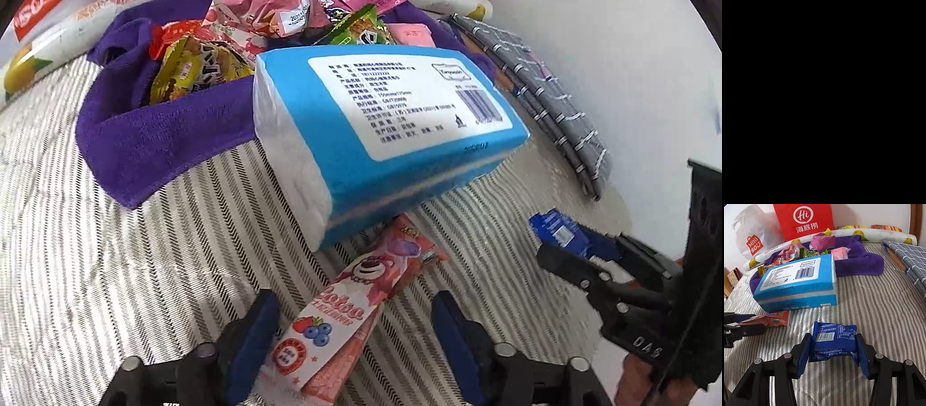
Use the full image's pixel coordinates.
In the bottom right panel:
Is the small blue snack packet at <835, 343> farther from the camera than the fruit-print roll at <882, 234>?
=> Nope.
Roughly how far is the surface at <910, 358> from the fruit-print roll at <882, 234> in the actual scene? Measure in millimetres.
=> 429 millimetres.
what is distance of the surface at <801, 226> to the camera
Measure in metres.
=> 0.35 metres.
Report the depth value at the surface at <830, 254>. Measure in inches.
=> 7 inches.
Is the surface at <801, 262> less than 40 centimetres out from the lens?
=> Yep.
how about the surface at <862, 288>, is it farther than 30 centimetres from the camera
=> Nope.
